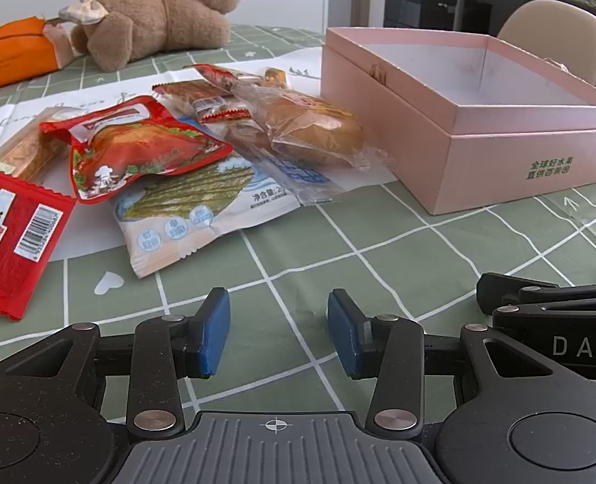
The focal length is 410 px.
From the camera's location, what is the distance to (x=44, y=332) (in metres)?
0.15

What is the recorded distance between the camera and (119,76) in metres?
0.43

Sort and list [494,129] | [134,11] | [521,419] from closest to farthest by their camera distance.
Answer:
[521,419], [494,129], [134,11]

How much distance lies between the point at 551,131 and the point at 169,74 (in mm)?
386

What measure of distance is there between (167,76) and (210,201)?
0.28 m

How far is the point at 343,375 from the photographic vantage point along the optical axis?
0.494ft

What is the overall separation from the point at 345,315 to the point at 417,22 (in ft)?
7.37

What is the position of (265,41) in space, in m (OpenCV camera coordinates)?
(-0.045, -0.291, 0.543)

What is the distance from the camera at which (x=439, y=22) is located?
6.365ft

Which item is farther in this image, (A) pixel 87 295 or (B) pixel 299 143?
(B) pixel 299 143

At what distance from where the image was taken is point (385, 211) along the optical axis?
231 millimetres

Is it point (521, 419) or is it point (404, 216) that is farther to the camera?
point (404, 216)

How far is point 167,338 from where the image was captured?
9.0 cm

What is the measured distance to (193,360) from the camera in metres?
0.10

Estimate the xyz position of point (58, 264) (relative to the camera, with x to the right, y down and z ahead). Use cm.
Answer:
(-12.3, 1.4, 18.5)

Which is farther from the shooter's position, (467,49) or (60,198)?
(467,49)

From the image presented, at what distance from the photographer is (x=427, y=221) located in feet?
0.74

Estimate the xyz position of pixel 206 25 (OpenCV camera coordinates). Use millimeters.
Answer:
(-118, -283, 474)

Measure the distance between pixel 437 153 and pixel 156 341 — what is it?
0.583ft

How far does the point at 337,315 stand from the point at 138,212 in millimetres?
120

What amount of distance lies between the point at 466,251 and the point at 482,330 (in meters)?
0.12

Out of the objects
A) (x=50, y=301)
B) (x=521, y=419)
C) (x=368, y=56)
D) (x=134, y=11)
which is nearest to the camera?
(x=521, y=419)

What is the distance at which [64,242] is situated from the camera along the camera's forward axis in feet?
0.65
